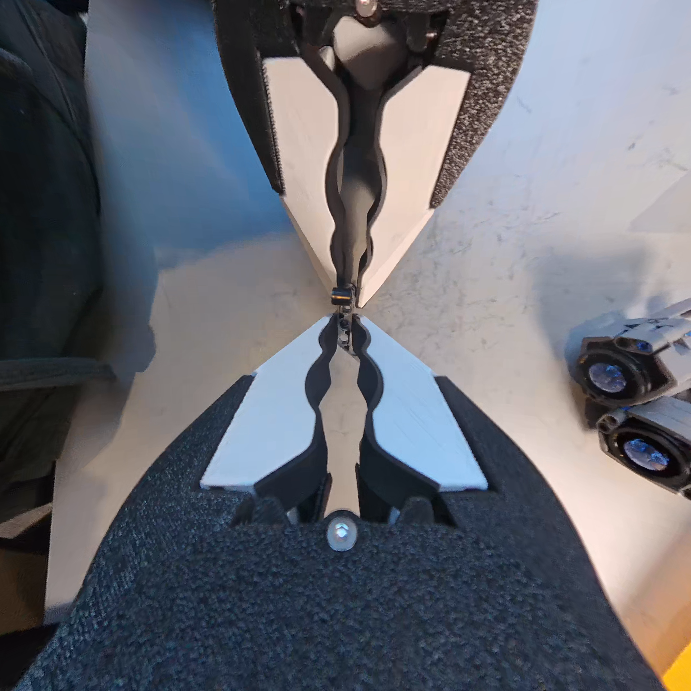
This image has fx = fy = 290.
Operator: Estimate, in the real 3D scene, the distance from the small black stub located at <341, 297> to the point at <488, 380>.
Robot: 10.8 centimetres.
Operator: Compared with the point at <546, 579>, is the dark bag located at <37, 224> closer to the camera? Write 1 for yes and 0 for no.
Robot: 0
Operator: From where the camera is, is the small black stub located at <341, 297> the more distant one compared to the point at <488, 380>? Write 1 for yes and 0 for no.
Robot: 0
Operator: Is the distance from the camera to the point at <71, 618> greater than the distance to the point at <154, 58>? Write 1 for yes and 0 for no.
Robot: 0
